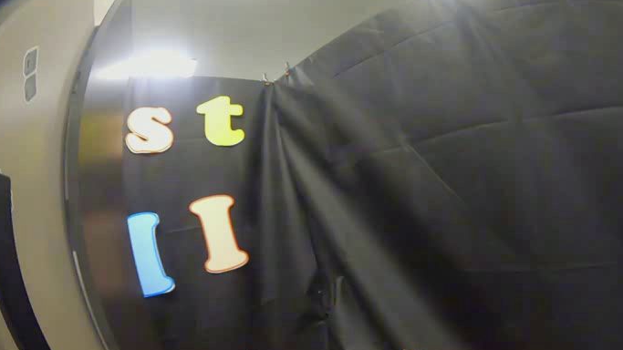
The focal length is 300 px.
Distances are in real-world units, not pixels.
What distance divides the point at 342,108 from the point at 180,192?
657mm

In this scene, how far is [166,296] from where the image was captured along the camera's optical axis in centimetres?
77.9

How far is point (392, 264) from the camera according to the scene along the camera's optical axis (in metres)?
0.765

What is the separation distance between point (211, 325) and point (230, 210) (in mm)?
492

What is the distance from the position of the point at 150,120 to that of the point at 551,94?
1.240 m

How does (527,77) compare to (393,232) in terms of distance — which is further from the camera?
(393,232)

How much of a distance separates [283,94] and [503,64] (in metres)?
0.966

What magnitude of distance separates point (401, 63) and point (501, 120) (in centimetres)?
36.9

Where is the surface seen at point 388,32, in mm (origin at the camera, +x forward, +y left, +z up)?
(844, -237, 558)

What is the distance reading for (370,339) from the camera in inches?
30.93

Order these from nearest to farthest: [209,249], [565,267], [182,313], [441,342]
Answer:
[565,267]
[441,342]
[182,313]
[209,249]

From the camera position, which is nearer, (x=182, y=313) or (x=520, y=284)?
(x=520, y=284)

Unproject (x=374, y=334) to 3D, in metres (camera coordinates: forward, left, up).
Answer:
(0.783, -0.203, -0.571)

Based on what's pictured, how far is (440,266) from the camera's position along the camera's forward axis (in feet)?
2.086

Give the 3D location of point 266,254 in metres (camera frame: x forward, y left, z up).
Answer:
(1.075, 0.177, -0.345)

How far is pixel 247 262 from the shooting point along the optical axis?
102.7cm

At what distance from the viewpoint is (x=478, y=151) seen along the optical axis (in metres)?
0.595

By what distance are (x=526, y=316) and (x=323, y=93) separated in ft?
3.380

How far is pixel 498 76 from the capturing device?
1.826 ft

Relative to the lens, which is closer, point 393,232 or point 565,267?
point 565,267

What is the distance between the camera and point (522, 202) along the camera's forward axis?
498mm

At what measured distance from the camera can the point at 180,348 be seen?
2.362 ft

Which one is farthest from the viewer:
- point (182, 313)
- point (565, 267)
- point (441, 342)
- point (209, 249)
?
point (209, 249)
